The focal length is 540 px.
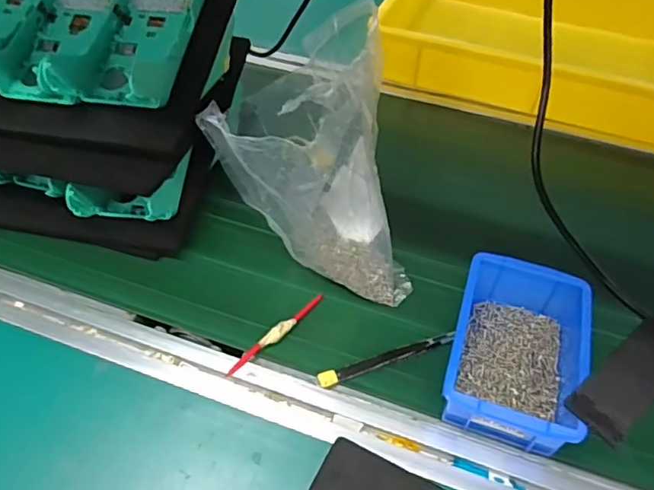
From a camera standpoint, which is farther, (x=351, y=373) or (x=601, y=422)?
(x=351, y=373)

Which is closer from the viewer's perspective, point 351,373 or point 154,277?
point 351,373

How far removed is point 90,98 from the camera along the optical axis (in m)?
0.461

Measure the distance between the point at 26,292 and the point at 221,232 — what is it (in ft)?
0.617

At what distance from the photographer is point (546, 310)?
478mm

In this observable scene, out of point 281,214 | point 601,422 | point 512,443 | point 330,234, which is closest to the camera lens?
point 601,422

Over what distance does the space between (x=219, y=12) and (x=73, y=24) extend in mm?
140

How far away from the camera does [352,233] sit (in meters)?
0.527

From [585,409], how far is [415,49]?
1.692ft

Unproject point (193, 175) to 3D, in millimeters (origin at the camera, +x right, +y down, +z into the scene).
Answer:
(-132, -69, 530)

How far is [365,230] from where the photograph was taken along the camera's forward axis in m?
0.520

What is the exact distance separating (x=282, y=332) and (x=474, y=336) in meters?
0.165

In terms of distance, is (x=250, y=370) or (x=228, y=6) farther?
(x=228, y=6)

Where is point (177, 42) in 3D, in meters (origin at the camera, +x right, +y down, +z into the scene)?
(-0.129, -0.175, 0.462)

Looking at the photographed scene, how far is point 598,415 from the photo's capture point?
23.4 cm

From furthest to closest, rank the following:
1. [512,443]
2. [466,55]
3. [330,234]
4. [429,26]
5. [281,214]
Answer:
[429,26] > [466,55] > [330,234] > [281,214] > [512,443]

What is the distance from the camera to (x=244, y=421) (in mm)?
411

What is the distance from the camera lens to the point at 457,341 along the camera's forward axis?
40.4 centimetres

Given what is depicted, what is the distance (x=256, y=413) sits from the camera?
1.356ft

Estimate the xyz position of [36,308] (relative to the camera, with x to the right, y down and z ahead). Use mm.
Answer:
(-267, 58, 493)

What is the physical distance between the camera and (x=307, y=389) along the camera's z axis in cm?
43.7

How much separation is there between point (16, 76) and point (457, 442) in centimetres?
49.2

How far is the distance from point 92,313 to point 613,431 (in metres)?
0.417
